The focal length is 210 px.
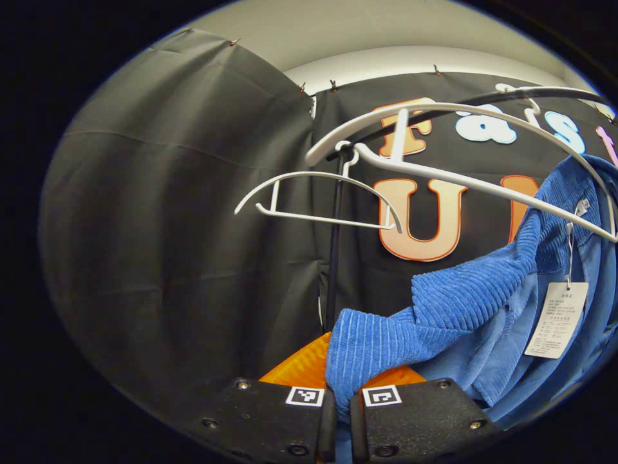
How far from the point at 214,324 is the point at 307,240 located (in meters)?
0.489

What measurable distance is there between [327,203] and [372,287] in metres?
0.404

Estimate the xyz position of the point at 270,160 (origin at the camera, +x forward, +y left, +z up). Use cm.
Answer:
(69.3, 14.8, 29.0)

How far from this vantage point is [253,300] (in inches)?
22.90

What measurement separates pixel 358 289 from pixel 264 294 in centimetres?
33.2

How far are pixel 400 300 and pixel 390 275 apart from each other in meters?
0.105

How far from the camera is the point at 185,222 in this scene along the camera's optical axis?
44.7 centimetres

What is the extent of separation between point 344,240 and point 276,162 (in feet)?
1.361

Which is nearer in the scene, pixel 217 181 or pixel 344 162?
pixel 344 162

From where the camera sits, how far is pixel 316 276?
29.49 inches

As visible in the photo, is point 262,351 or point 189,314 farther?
point 262,351

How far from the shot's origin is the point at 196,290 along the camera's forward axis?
448 mm

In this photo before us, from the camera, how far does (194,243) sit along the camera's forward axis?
46.3 centimetres

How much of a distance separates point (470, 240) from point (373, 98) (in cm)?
79.2

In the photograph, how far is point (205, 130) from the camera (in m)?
0.471

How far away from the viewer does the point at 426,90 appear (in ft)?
1.824

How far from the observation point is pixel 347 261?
0.733 m

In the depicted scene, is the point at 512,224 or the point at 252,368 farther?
the point at 252,368

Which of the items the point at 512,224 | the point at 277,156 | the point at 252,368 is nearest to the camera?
the point at 512,224

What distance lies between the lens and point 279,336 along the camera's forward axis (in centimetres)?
62.3

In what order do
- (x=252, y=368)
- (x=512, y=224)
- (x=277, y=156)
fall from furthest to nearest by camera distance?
1. (x=277, y=156)
2. (x=252, y=368)
3. (x=512, y=224)

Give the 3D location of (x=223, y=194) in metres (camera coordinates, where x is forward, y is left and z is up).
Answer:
(0.541, 0.247, 0.119)

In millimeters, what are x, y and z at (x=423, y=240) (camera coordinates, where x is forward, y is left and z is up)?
(536, -335, -26)
